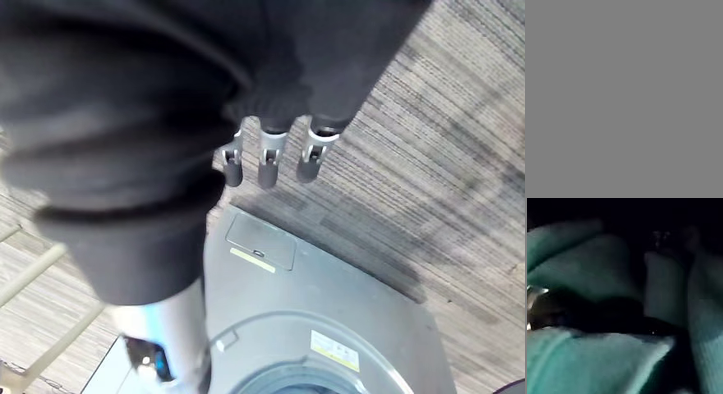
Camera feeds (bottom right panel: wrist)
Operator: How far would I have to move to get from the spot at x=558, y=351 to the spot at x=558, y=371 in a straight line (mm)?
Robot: approx. 4 mm
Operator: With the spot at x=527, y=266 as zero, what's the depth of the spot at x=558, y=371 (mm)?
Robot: approx. -21 mm
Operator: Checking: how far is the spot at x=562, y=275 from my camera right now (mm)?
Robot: approx. 83 mm
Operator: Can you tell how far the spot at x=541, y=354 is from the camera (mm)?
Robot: approx. 65 mm
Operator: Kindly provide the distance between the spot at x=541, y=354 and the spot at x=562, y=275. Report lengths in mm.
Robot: approx. 25 mm
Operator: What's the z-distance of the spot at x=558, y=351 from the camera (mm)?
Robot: approx. 66 mm
